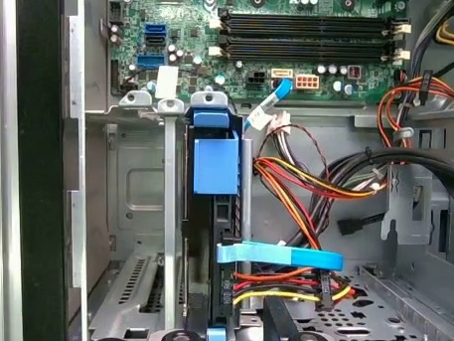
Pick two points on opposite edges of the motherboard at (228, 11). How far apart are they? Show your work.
Real span ≈ 24.4 cm
Endpoints: (109, 11), (406, 11)
Span in pixels = 406 − 109 = 297 px
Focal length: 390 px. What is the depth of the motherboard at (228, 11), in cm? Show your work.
Depth = focal length × real span ÷ span in pixels = 390 × 24.4 ÷ 297 = 32.0 cm
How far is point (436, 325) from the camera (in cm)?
23.3
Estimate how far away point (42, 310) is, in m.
0.171
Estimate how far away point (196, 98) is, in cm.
18.3
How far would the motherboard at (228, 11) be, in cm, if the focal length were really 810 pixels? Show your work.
Depth = focal length × real span ÷ span in pixels = 810 × 24.4 ÷ 297 = 66.5 cm
